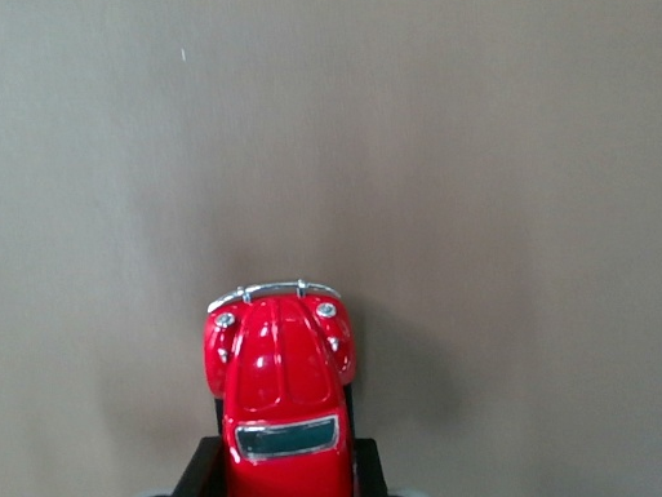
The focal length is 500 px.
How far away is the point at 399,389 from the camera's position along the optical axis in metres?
0.17

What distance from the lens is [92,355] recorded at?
0.520 ft

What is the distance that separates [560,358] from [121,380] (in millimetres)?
152

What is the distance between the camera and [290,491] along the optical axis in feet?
0.44

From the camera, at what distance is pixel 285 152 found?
161 mm

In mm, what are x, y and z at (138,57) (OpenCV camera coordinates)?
(-59, -58, 154)

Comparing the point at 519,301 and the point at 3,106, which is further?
the point at 519,301

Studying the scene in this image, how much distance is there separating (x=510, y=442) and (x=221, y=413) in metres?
0.10

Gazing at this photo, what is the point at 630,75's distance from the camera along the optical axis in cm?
17.3

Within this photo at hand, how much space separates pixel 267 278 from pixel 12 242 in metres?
0.08

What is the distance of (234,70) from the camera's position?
0.518 ft

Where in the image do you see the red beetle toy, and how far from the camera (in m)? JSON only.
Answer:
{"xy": [281, 442], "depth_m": 0.134}

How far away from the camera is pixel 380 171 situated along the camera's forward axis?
0.543 ft

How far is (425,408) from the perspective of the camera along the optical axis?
0.569 ft

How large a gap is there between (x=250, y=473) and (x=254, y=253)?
0.07 meters

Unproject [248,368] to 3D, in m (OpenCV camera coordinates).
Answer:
(-0.023, 0.034, 0.139)

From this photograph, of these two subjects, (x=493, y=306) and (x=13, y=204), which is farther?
(x=493, y=306)
